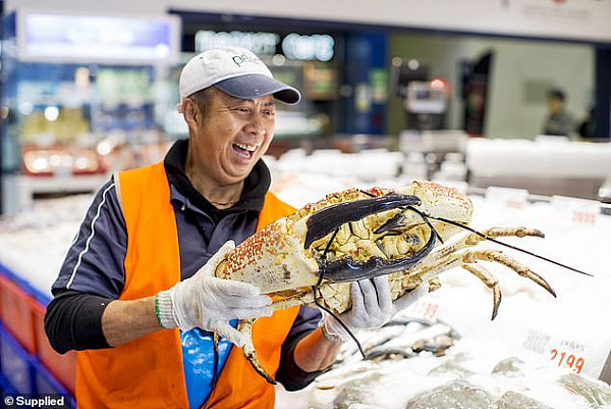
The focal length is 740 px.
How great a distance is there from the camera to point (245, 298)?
155 centimetres

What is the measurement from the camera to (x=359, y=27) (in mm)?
8609

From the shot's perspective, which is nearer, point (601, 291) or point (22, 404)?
point (601, 291)

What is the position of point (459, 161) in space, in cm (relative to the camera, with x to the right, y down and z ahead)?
(103, -29, 495)

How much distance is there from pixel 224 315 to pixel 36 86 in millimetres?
5642

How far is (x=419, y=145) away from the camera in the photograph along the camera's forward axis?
5922 mm

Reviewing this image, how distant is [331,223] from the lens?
1390 mm

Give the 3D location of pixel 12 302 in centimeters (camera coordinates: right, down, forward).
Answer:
(-139, 47, 353)

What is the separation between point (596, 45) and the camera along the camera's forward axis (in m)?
10.7

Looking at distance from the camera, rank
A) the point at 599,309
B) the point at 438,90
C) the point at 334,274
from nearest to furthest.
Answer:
1. the point at 334,274
2. the point at 599,309
3. the point at 438,90

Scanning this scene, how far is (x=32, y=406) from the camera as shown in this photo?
9.12 ft

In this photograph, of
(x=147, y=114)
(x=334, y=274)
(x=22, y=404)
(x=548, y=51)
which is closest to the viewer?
(x=334, y=274)

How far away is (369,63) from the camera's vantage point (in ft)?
41.5

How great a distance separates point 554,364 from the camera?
2113 millimetres

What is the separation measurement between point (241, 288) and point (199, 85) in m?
0.65

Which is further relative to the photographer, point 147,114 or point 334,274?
point 147,114

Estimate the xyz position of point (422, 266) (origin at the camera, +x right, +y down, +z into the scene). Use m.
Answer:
(0.26, 0.14, 1.62)

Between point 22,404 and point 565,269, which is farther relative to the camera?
point 22,404

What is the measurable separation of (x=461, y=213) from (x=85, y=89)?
5.87 meters

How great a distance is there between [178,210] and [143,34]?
15.9 ft

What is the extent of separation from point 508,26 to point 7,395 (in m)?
7.98

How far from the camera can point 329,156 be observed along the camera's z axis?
4.80 metres

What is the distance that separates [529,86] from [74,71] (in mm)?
10397
